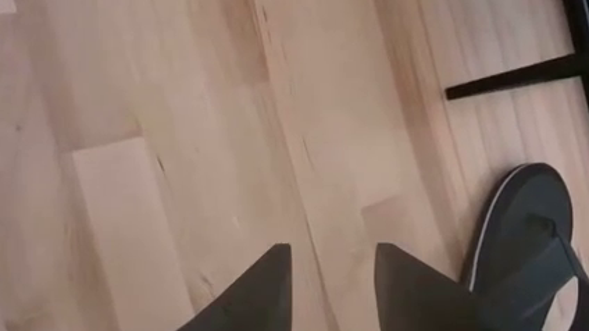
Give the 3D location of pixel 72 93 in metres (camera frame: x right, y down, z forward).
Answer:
(-0.123, -0.040, 0.252)

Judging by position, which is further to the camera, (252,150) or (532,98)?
(532,98)

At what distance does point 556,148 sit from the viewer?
0.465 m

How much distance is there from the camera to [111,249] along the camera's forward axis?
0.828 feet

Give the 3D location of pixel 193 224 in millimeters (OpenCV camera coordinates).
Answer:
(-62, 36, 276)

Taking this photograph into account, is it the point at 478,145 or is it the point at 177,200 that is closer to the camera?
the point at 177,200

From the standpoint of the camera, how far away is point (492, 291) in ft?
1.139

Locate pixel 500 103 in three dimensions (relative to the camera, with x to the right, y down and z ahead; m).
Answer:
(0.197, -0.059, 0.430)

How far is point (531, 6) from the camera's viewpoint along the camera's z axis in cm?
46.8

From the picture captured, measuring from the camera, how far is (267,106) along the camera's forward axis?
0.310 m

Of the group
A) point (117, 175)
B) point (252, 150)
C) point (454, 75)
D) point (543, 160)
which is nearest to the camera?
point (117, 175)

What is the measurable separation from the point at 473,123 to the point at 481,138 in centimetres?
1.7

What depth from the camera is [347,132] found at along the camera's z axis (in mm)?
340

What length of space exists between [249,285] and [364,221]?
10.52 inches

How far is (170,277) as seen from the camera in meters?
0.266

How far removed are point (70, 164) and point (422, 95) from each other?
0.274 m

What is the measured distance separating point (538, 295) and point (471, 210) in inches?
3.53

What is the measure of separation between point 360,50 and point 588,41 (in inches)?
11.87

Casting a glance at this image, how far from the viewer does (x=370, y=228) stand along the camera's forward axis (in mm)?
341

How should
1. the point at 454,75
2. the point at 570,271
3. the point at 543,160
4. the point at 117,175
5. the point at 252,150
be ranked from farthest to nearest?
1. the point at 543,160
2. the point at 454,75
3. the point at 570,271
4. the point at 252,150
5. the point at 117,175

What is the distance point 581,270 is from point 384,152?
18.8 centimetres

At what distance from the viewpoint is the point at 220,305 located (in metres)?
0.071

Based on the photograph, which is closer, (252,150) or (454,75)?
(252,150)
